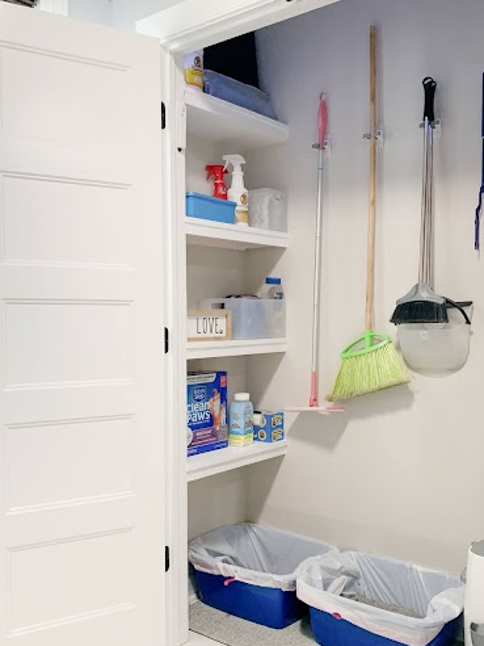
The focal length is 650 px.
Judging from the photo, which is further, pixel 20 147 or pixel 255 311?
pixel 255 311

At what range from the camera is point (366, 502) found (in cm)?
248

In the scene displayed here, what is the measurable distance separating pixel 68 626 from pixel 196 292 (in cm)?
130

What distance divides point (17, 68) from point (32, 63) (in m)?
0.05

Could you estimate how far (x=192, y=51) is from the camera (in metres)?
2.23

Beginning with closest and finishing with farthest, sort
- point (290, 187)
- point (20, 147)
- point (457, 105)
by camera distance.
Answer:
point (20, 147)
point (457, 105)
point (290, 187)

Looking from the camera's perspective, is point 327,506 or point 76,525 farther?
point 327,506

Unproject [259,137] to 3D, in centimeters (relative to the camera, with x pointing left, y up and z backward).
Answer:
(-7, 75, -265)

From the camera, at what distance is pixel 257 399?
2.82 m

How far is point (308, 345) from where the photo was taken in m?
2.65

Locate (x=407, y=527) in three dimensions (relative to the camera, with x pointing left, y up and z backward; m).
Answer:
(-0.61, -0.76, -2.38)

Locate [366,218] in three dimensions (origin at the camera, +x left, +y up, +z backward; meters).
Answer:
(-0.47, 0.39, -2.46)

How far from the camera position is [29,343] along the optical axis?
1.86 meters

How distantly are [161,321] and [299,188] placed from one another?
3.07 ft

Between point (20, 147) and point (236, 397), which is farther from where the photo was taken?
point (236, 397)

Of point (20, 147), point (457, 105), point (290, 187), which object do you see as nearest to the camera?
point (20, 147)

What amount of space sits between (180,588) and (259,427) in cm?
72

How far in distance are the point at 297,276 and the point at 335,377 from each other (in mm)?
445

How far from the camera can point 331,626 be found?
2.10 metres

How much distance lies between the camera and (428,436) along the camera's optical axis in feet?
7.62

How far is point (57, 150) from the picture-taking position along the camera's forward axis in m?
1.89

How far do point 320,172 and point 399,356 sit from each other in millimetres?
782

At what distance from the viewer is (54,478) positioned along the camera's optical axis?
1.90 meters
